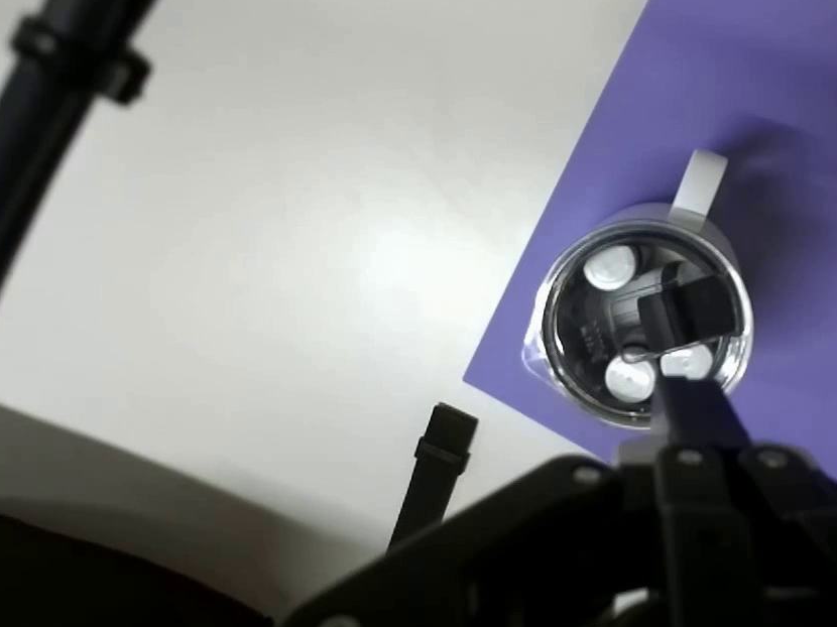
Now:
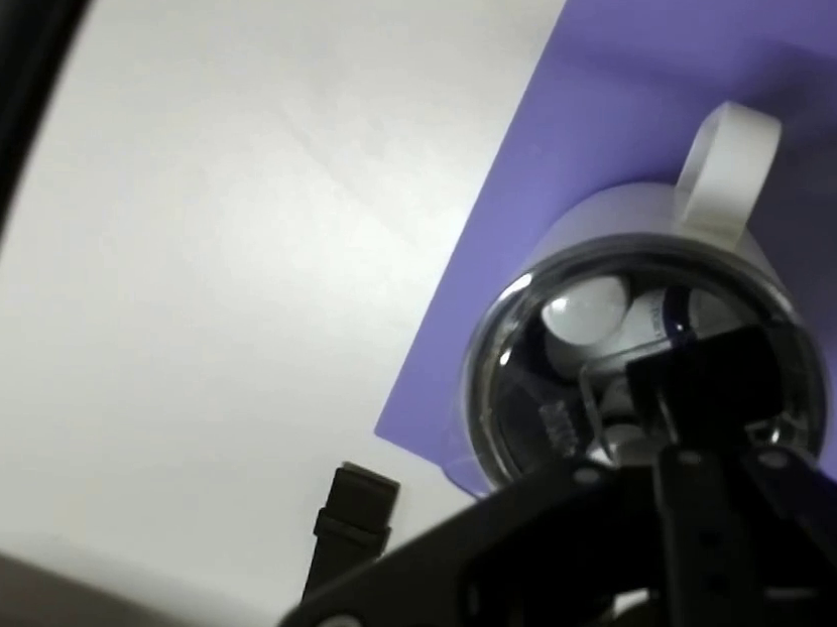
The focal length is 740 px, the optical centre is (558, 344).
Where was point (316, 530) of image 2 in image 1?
[416, 453]
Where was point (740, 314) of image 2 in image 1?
[704, 270]
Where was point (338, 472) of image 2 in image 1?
[435, 409]
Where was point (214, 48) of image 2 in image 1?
[373, 114]
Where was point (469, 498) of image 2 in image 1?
[527, 431]
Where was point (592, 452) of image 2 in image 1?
[614, 359]
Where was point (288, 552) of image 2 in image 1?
[394, 471]
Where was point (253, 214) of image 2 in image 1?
[389, 223]
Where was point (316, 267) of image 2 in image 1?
[429, 260]
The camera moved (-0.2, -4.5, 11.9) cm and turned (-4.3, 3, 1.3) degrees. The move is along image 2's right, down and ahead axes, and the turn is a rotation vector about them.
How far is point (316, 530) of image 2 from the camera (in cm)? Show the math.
Same point in image 1: (416, 453)
Lens distortion: small
Without the rotation = (416, 453) rotated by (4.3, -3, -1.3) degrees = (379, 401)
Parallax in y = 401 - 530 = -129 px
Pixels from centre = 401 - 344 = 57 px
Depth = (focal length × move down - pixels from centre × move ahead) / parallax = (740 × (-4.5) - 57 × 11.9) / (-129) = (-3330 - 678.3) / (-129) = -4008.3 / (-129) = 31.1 cm
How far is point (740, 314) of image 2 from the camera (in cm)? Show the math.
Same point in image 1: (704, 270)
Lens distortion: small
Without the rotation = (704, 270) rotated by (4.3, -3, -1.3) degrees = (663, 211)
Parallax in y = 211 - 314 = -103 px
Pixels from centre = 211 - 344 = -133 px
Depth = (focal length × move down - pixels from centre × move ahead) / parallax = (740 × (-4.5) - (-133) × 11.9) / (-103) = (-3330 - (-1582.7)) / (-103) = -1747.3 / (-103) = 17.0 cm
